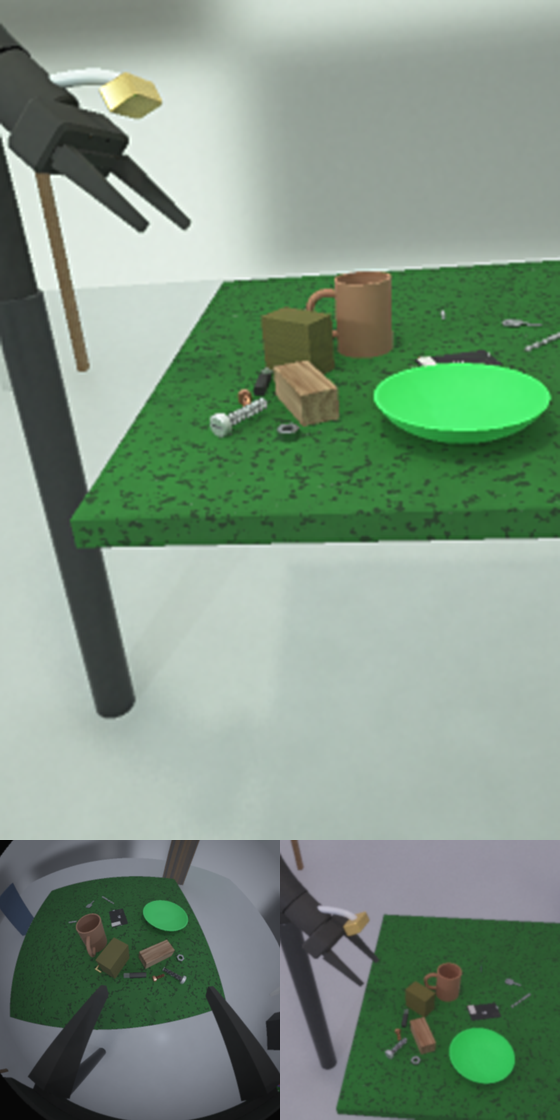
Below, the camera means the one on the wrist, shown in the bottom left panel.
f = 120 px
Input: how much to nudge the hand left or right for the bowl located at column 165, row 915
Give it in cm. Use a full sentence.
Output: For the fingers to line up with the bowl located at column 165, row 915, the hand should shift 2.9 centimetres to the right.
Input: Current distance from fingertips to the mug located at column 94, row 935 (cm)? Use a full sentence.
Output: The straight-line distance between the gripper tips and the mug located at column 94, row 935 is 22.3 centimetres.
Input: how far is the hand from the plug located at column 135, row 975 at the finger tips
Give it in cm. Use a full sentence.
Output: Measured from the fingertips, the plug located at column 135, row 975 is 18.7 centimetres away.
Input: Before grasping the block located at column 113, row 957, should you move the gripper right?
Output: no
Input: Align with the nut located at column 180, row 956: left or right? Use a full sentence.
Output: Relative to the end effector, the nut located at column 180, row 956 falls on the right.
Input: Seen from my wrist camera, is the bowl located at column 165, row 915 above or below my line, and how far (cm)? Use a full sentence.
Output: The up/down offset of the bowl located at column 165, row 915 from the tool axis, in the gripper's own frame, is 6.7 centimetres up.
